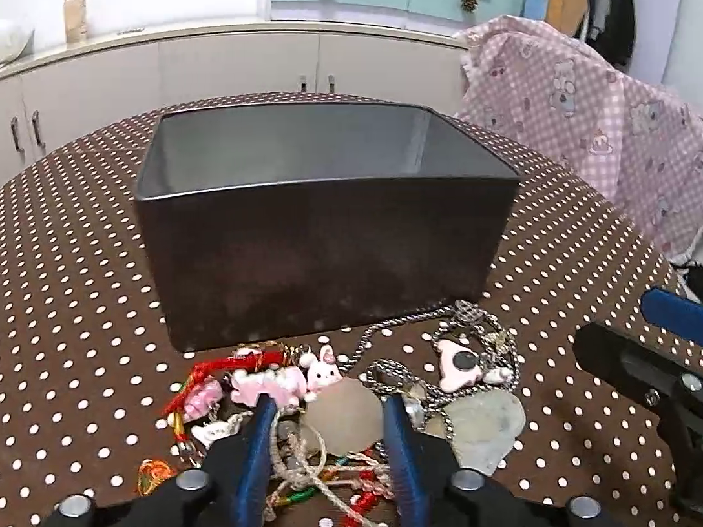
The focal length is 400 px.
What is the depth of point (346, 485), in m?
0.116
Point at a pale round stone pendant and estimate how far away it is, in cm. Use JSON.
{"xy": [344, 414], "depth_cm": 12.6}
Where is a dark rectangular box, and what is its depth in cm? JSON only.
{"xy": [322, 243], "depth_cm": 13.3}
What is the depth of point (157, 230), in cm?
11.1
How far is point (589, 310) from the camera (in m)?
0.189
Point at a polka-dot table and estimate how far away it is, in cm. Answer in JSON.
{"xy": [24, 346], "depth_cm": 14.0}
